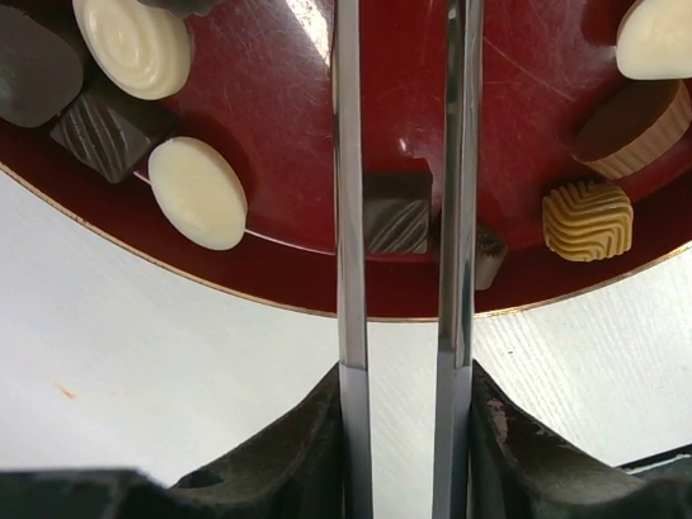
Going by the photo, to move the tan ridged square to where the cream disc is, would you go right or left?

left

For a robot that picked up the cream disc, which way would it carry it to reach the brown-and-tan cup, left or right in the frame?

right

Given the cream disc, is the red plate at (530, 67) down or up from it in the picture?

up

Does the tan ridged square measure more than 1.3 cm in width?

yes

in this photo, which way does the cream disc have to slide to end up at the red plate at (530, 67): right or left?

right

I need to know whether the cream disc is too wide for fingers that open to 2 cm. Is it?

yes

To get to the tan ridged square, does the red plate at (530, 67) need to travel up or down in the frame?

down

